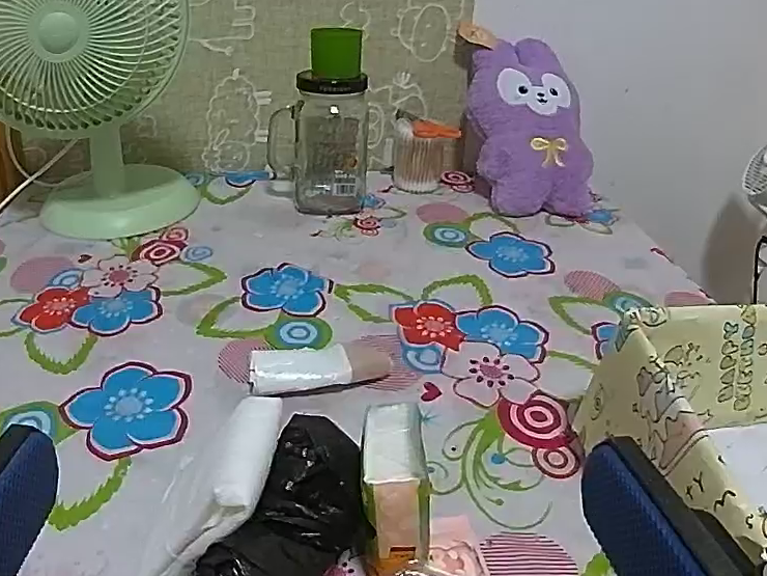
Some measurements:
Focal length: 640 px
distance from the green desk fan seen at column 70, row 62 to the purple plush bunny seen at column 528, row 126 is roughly 47.1 cm
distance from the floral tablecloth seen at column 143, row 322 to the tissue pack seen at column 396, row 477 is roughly 29.6 cm
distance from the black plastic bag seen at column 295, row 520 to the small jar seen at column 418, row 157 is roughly 52.8 cm
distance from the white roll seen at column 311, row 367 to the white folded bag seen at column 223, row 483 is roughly 17.5 cm
